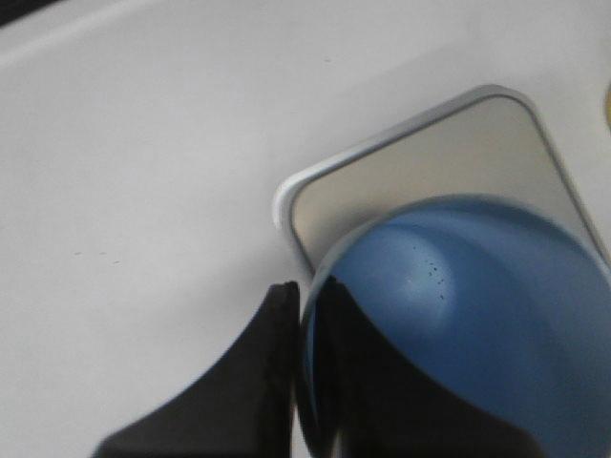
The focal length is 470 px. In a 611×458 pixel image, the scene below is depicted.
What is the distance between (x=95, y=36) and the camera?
0.900ft

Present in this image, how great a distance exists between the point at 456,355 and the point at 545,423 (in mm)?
37

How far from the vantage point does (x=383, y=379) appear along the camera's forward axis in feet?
0.244

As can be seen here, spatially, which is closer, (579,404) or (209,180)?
(579,404)

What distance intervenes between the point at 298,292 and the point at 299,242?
0.122 meters

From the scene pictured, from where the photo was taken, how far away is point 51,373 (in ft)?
0.859

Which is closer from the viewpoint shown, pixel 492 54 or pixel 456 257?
pixel 456 257

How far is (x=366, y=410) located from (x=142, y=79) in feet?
0.837

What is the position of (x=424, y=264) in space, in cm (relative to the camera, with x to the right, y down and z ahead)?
(4.7, 2.3, 18.8)

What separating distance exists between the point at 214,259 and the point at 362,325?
0.186m

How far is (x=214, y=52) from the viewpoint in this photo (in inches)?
10.88

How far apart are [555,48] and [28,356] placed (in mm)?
353

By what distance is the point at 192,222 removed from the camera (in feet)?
0.888

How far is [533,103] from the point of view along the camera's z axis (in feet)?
0.909

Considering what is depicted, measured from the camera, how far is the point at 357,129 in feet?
0.901

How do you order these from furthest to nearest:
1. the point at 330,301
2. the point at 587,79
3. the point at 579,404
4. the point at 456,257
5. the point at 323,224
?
the point at 587,79 → the point at 323,224 → the point at 456,257 → the point at 579,404 → the point at 330,301

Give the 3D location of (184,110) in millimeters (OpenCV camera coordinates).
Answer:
(-71, -57, 274)

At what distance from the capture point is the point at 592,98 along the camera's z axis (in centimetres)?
28.3

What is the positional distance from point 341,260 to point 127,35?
0.620ft

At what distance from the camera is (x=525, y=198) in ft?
0.773

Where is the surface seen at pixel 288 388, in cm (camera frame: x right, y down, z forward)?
(-0.3, 3.0, 7.7)

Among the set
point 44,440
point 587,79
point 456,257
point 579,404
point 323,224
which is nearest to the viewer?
point 579,404

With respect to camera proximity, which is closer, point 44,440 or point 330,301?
point 330,301
